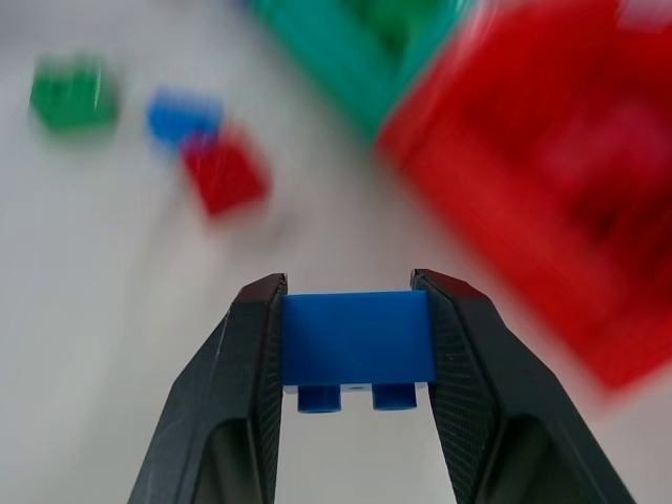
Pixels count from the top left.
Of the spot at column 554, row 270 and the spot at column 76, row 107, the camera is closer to the spot at column 554, row 270.
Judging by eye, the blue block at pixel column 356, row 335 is 0.086 metres from the camera.
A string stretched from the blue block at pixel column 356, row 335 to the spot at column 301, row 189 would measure 0.122 metres.
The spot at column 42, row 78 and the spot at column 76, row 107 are 0.027 metres apart.
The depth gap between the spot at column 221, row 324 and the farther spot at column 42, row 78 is 0.131 metres.
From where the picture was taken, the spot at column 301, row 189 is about 0.197 metres away.
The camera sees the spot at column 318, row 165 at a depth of 0.205 metres.
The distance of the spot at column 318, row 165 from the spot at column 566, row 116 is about 0.108 metres.
